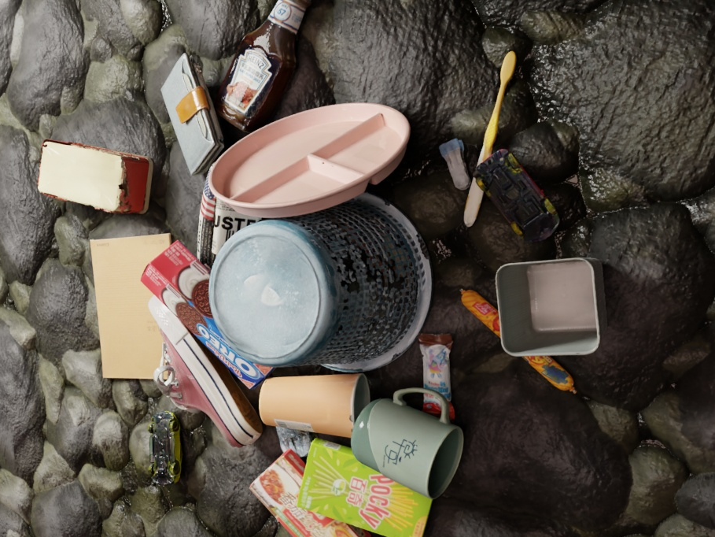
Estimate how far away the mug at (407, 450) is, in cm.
81.5
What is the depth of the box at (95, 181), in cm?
103.8
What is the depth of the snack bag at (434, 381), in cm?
83.6
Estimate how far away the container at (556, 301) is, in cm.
72.1
